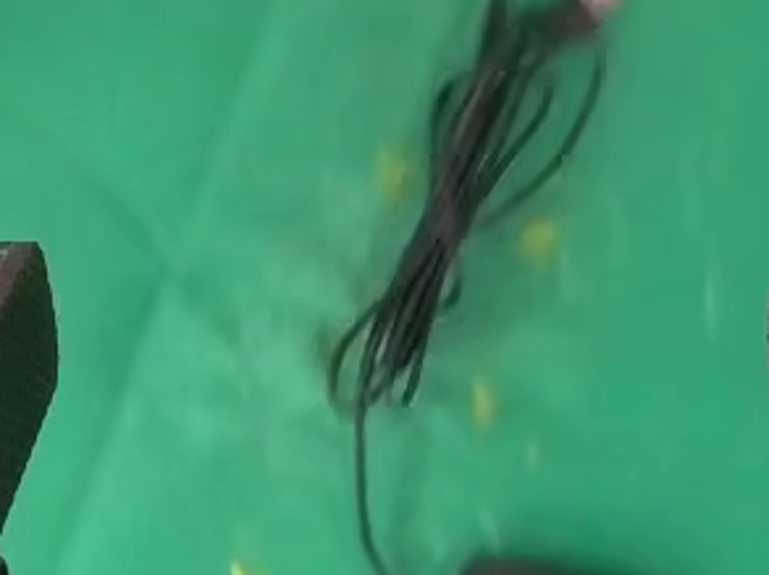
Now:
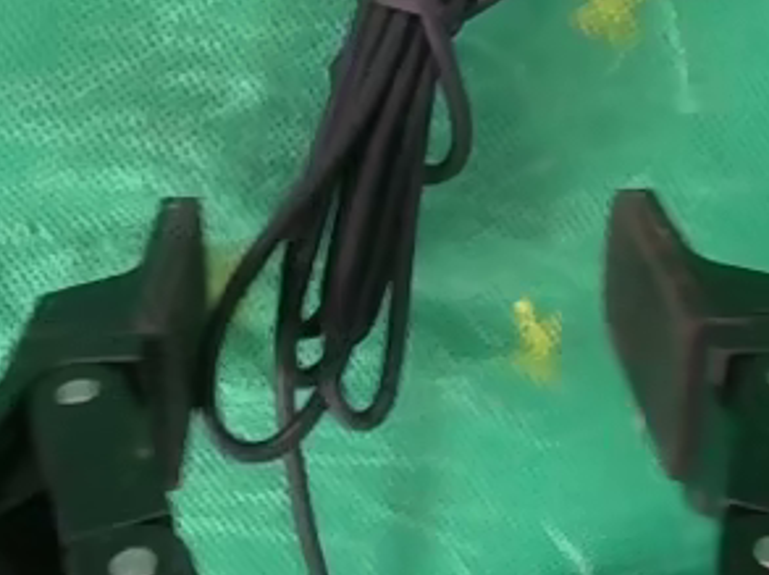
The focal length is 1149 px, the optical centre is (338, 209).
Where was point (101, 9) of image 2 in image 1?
[303, 206]
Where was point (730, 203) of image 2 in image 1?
[586, 348]
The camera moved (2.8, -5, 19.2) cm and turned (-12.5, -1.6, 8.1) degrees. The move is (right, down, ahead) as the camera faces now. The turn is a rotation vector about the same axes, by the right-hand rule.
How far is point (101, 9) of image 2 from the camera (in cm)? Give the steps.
In image 1: (303, 206)
Lens distortion: small
Corrected for the turn = (303, 206) rotated by (12.5, 1.6, -8.1) degrees = (317, -45)
Parallax in x = 317 - 101 = 216 px
Pixels from centre = 317 - 338 = -21 px
Depth = (focal length * move right - pixels from centre * move ahead) / parallax = (1149 * 2.8 - (-21) * 19.2) / 216 = (3217.2 - (-403.2)) / 216 = 3620.4 / 216 = 16.8 cm
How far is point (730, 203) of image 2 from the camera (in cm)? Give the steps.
In image 1: (586, 348)
Lens distortion: small
Corrected for the turn = (586, 348) rotated by (12.5, 1.6, -8.1) degrees = (619, 58)
Parallax in y = 58 - 203 = -145 px
Pixels from centre = 58 - 209 = -151 px
Depth = (focal length * move down - pixels from centre * move ahead) / parallax = (1149 * (-5) - (-151) * 19.2) / (-145) = (-5745 - (-2899.2)) / (-145) = -2845.8 / (-145) = 19.6 cm
